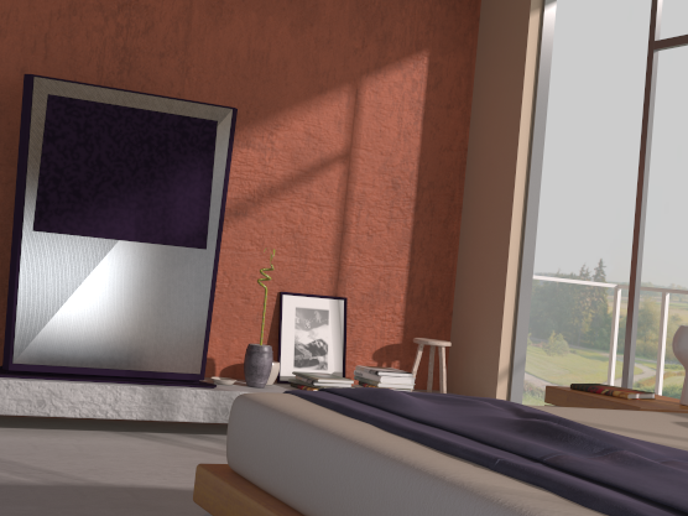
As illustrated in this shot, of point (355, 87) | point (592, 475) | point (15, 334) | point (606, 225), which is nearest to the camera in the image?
point (592, 475)

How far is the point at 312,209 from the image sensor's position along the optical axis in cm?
689

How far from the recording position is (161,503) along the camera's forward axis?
442 cm

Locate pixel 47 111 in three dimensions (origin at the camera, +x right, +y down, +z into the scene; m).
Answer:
(-1.57, -0.77, 5.73)

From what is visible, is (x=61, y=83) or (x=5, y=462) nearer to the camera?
(x=5, y=462)

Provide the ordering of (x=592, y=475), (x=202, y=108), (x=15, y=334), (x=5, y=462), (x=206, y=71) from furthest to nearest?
1. (x=206, y=71)
2. (x=202, y=108)
3. (x=15, y=334)
4. (x=5, y=462)
5. (x=592, y=475)

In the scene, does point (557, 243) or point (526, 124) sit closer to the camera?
point (526, 124)

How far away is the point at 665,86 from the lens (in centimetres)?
2306

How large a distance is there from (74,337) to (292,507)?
2.94m

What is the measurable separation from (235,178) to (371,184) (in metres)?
0.94

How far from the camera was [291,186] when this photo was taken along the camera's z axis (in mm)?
6817

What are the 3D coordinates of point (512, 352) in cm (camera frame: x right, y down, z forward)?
(104, 58, 689)

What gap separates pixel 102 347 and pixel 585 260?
732 inches

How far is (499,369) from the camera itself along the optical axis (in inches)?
270

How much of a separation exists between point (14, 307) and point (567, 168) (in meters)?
19.1

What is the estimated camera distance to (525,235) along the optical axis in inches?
271

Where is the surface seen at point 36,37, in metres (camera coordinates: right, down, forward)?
(-1.74, -1.24, 6.08)

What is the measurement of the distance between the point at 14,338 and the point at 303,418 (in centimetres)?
294

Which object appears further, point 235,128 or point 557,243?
point 557,243

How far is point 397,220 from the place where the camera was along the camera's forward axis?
716 centimetres

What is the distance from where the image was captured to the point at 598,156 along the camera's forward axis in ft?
76.5

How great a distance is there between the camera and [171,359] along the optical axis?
19.7ft

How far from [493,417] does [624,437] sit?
0.38 metres
